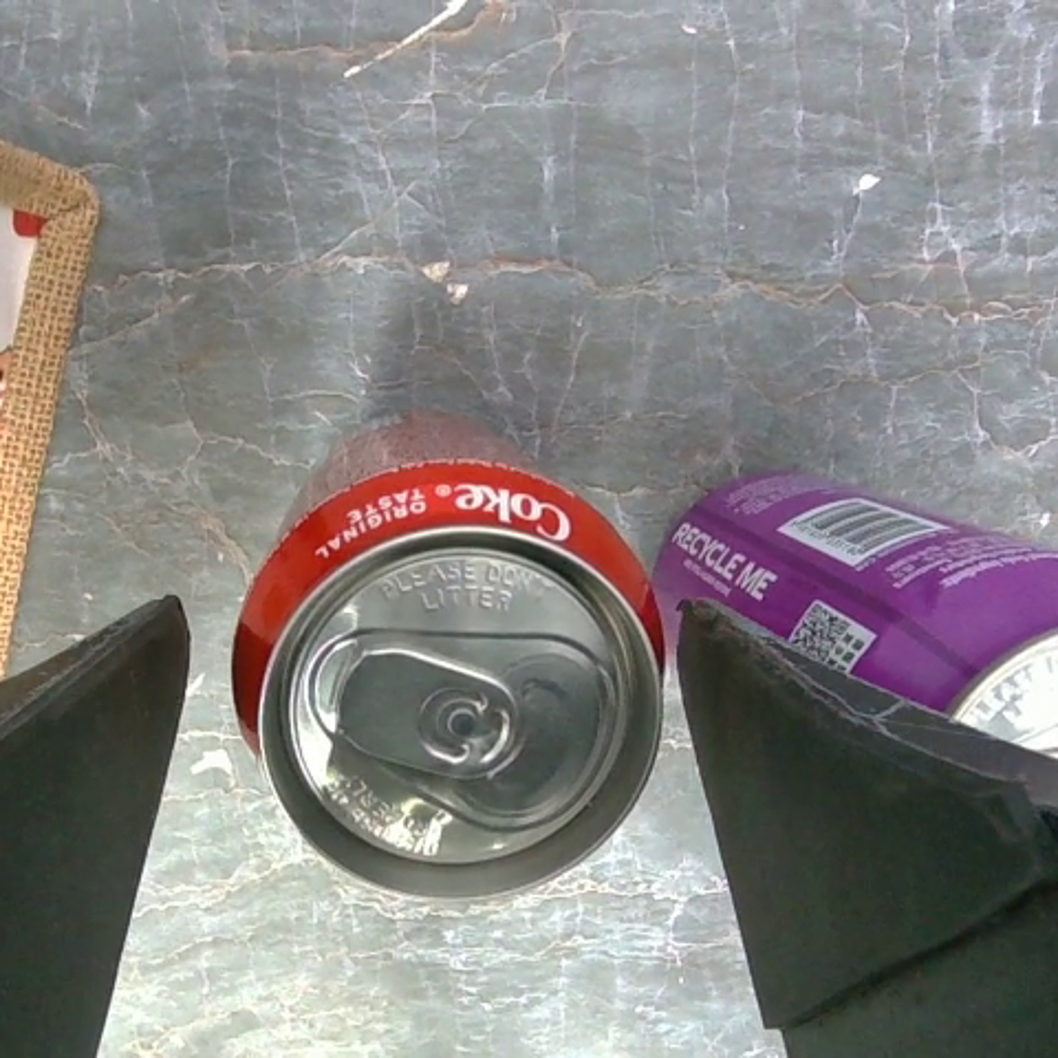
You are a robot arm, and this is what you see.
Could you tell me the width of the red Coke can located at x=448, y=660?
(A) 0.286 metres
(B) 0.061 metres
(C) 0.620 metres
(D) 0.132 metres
B
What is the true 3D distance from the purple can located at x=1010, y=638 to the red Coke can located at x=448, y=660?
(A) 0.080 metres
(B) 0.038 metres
A
